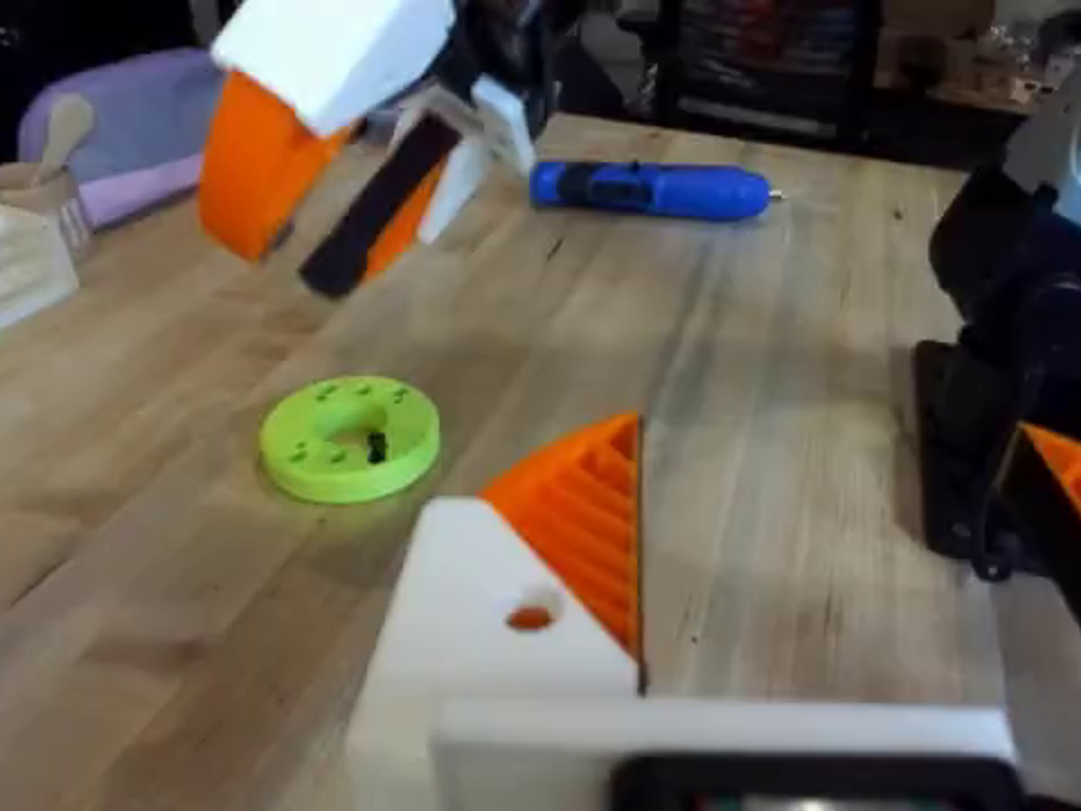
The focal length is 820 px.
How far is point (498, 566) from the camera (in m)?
0.118
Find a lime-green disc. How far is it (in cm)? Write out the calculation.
Pixel: (350, 440)
Endpoints: (260, 440), (438, 440)
Span in pixels = 438 − 260 = 178 px
True span ≈ 8.7 cm
Depth = focal length × true span / span in pixels = 820 × 8.7 / 178 = 40.1 cm
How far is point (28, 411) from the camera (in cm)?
44.8
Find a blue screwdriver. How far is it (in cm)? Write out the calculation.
Pixel: (699, 192)
Endpoints: (530, 186), (779, 195)
Span in pixels = √((779 − 530)² + (195 − 186)²) = 249 px
True span ≈ 21.7 cm
Depth = focal length × true span / span in pixels = 820 × 21.7 / 249 = 71.5 cm
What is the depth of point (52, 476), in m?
0.408
